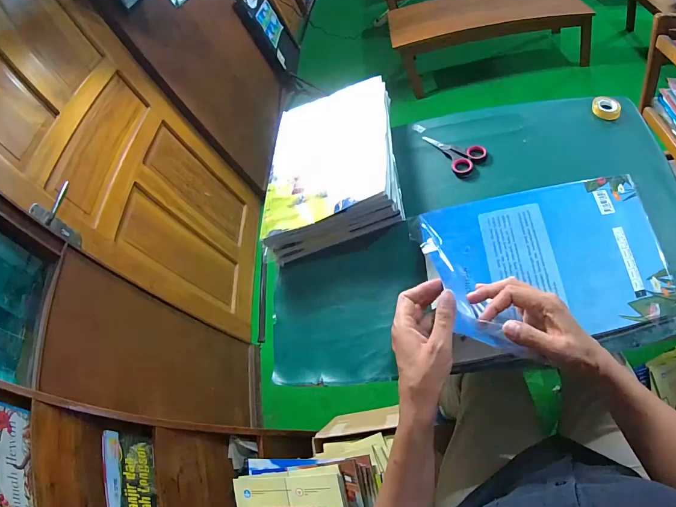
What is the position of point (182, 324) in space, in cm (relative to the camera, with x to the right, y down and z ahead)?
(-51.6, 21.1, 111.4)

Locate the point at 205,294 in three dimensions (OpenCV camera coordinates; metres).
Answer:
(-0.478, 0.133, 1.253)

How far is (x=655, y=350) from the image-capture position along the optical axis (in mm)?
793

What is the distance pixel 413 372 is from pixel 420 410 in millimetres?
37

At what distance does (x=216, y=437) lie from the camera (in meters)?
0.817

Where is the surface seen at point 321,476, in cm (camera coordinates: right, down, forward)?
(-4.4, 34.6, 51.1)

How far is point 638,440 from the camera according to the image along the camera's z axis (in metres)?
0.242

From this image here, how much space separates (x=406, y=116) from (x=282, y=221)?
3.788 ft

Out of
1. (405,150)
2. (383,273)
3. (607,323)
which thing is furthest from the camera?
(405,150)

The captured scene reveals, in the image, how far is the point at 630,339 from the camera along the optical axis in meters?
0.299

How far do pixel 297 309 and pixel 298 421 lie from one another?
38.04 inches

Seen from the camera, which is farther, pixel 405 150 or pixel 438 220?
pixel 405 150

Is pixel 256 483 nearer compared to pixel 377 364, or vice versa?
pixel 377 364

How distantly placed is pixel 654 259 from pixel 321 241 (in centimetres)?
44.0

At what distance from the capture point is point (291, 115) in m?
0.676

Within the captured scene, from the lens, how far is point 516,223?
1.373ft

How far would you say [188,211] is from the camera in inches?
50.40

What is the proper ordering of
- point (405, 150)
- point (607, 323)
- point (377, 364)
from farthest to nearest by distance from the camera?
point (405, 150), point (377, 364), point (607, 323)

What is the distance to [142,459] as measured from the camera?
2.025ft

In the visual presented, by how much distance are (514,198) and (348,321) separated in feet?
0.888

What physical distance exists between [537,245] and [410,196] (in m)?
0.197

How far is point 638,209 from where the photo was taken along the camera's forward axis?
13.80 inches

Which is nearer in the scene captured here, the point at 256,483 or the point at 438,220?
the point at 438,220
